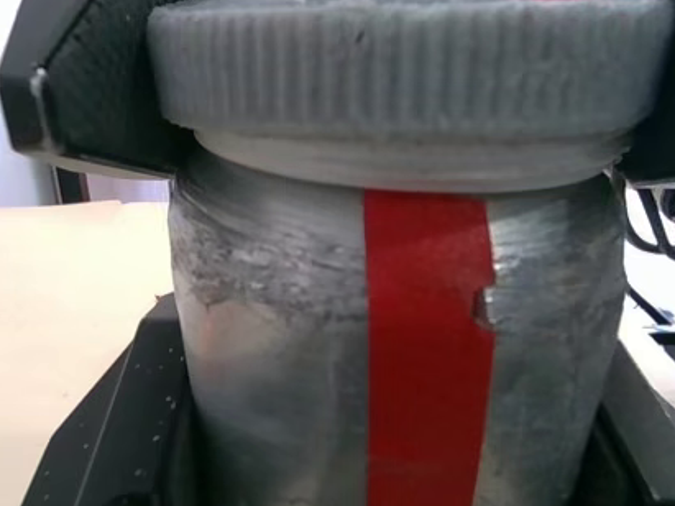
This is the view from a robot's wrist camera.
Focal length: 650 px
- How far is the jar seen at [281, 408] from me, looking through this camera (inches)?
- 2.3 in
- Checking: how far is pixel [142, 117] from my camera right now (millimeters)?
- 60 mm
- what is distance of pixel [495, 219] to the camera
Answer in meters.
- 0.056 m
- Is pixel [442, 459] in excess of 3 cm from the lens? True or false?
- true
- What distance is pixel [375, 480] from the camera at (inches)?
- 2.3 in
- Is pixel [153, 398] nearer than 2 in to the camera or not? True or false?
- false
